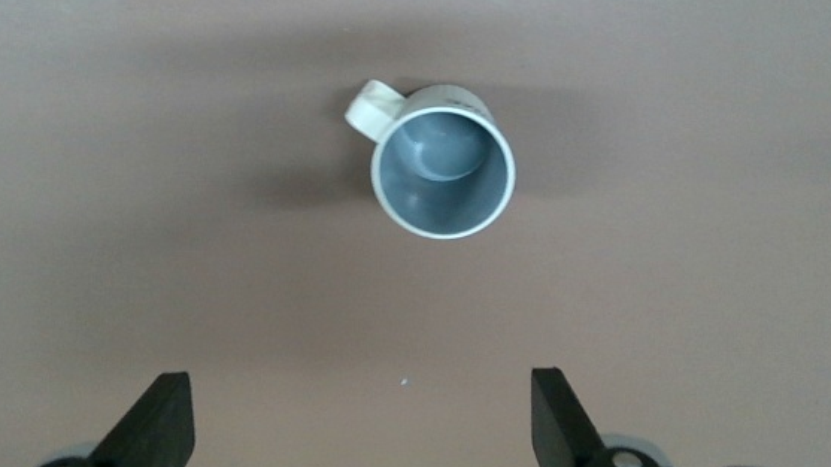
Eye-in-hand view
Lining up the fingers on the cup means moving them 4 cm to the right and 3 cm up.
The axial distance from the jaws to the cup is 27 cm.
